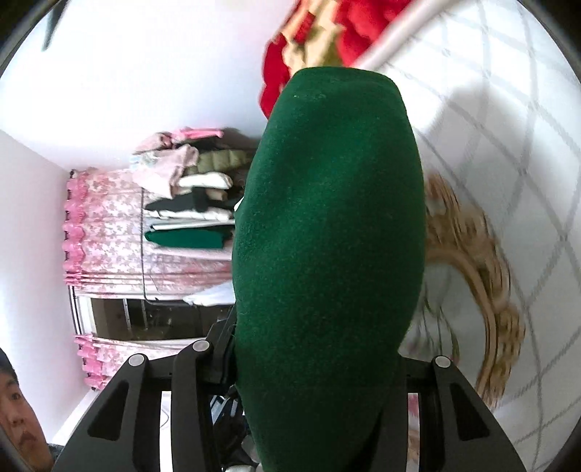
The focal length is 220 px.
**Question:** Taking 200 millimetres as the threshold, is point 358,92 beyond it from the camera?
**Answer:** no

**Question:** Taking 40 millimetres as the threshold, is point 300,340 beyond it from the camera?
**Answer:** yes

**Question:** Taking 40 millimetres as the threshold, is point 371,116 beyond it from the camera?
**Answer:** yes

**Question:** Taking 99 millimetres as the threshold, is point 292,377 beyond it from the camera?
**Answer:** no

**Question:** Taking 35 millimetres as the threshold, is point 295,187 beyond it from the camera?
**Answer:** yes

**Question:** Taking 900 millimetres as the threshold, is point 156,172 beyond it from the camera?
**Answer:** yes

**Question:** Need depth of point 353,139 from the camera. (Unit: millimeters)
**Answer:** From the lens, point 353,139 is about 76 millimetres away.

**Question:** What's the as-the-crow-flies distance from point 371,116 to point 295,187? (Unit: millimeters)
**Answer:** The actual distance between point 371,116 and point 295,187 is close to 45 millimetres.

